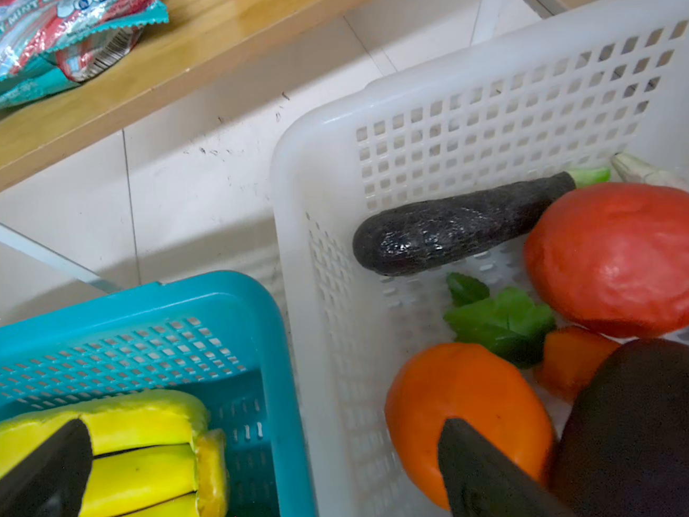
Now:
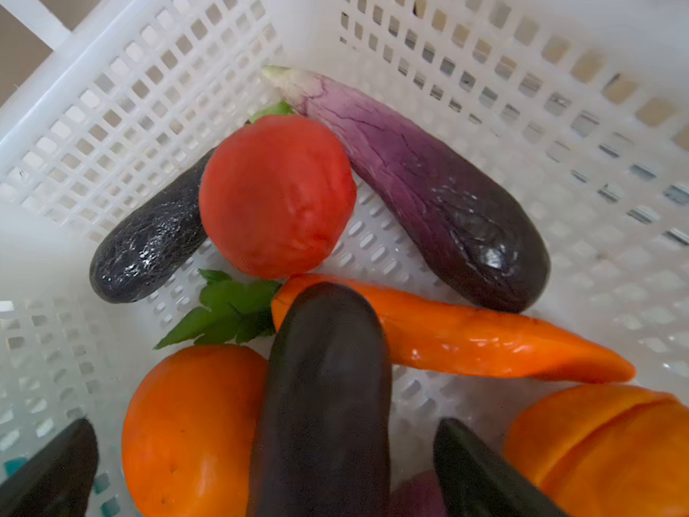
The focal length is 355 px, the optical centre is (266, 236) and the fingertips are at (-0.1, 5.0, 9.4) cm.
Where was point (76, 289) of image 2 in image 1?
[343, 241]
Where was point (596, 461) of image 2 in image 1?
out of view
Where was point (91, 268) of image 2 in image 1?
[363, 230]
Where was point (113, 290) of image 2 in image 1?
[385, 258]
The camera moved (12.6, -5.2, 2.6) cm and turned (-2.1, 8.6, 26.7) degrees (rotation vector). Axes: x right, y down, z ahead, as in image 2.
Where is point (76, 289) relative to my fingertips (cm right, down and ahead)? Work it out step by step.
Match in image 1: (343, 241)
Lens distortion: small
With the camera's turn undone = (343, 241) rotated by (2.1, -8.6, -26.7) degrees = (282, 206)
Parallax in x = 282 - 76 = 206 px
Pixels from centre = 282 - 266 = 16 px
Depth = (focal length * move right - pixels from centre * move ahead) / parallax = (355 * 12.6 - 16 * 2.6) / 206 = (4473 - 41.6) / 206 = 4431.4 / 206 = 21.5 cm
Right of the camera ~ -11.6 cm
Down from the camera ~ 3.0 cm
Offset = (right, down, depth) - fingertips = (-11.6, 3.0, 21.5) - (-0.1, 5.0, 9.4) = (-11.5, -2.0, 12.1) cm
Would closing now pinch that exact spot? no
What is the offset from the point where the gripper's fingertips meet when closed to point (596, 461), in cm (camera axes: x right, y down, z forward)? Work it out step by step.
Match in image 1: out of view, so can't triangulate
Depth by eye ~ 10.7 cm
Right of the camera ~ 10.0 cm
Down from the camera ~ 6.4 cm
Offset = (right, down, depth) - fingertips = (10.0, 6.4, 10.7) - (-0.1, 5.0, 9.4) = (10.1, 1.4, 1.3) cm
Would closing now pinch that exact spot? no
